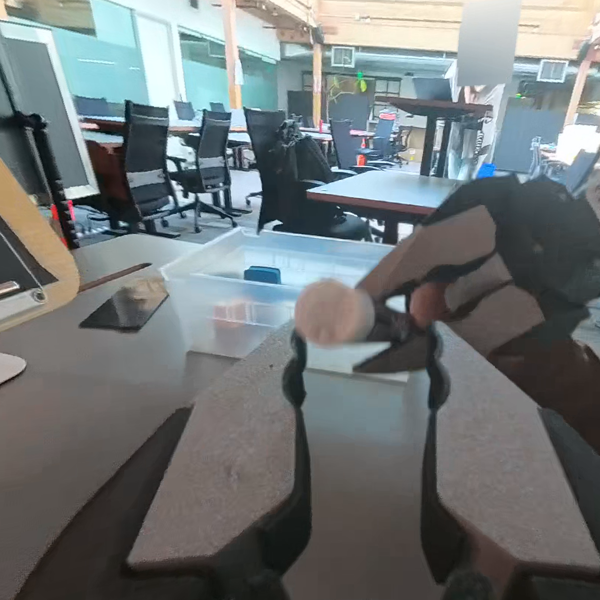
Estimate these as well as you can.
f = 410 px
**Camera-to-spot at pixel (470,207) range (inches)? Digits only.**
7.8

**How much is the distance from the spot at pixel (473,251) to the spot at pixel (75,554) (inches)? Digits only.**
7.3

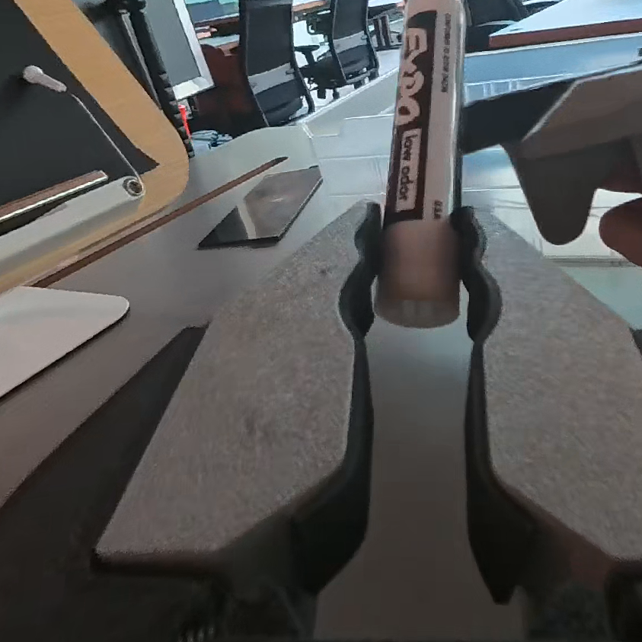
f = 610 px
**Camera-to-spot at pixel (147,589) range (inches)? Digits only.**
2.7

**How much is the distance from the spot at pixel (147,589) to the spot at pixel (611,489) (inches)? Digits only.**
2.0

